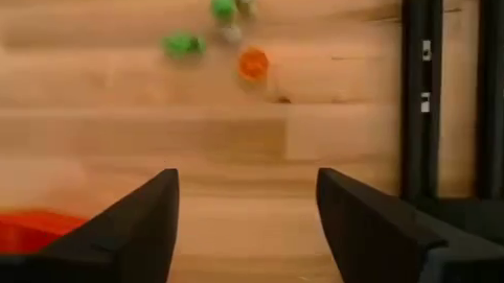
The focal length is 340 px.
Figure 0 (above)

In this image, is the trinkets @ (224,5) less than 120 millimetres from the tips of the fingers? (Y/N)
N.
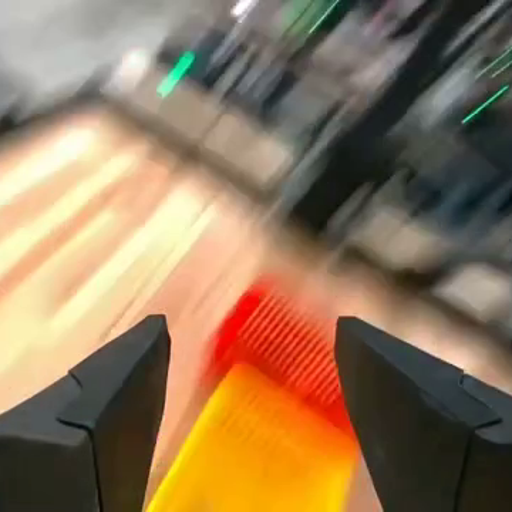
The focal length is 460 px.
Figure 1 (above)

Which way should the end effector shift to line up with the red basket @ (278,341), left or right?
Right.
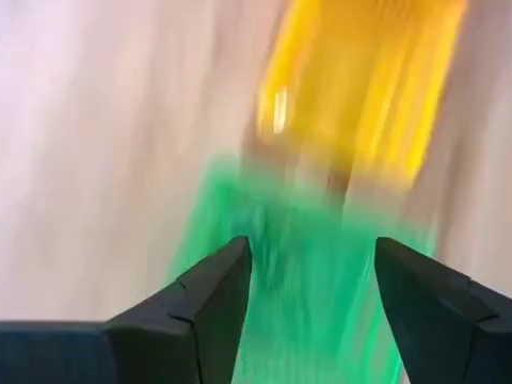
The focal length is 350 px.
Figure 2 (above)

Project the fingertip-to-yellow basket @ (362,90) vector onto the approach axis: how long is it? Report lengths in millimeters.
202 millimetres.
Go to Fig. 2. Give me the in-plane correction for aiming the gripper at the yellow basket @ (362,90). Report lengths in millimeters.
53 millimetres right, 38 millimetres up.
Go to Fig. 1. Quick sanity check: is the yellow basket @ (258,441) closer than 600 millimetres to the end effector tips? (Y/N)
Y.
